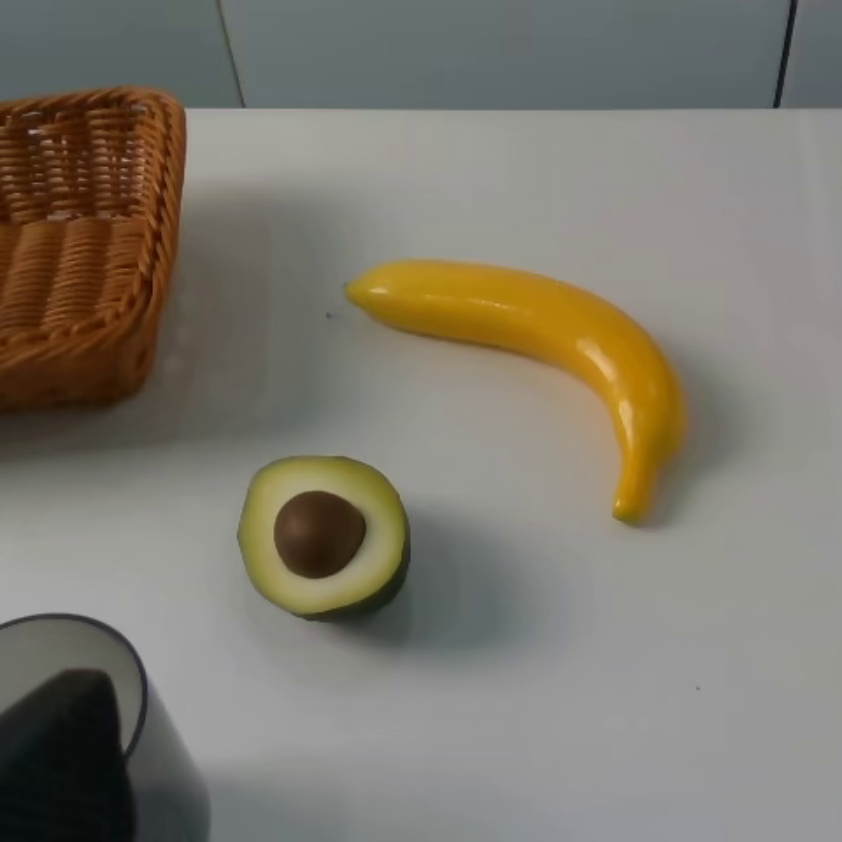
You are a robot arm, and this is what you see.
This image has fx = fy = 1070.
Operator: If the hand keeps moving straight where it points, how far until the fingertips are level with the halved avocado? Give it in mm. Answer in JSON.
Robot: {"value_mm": 250}
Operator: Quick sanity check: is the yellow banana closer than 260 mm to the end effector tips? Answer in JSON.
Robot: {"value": false}
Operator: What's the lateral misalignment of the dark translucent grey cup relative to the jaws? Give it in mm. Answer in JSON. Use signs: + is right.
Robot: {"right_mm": -131}
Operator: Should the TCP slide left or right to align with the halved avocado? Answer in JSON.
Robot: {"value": "left"}
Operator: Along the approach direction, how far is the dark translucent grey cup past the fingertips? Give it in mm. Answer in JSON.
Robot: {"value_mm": 170}
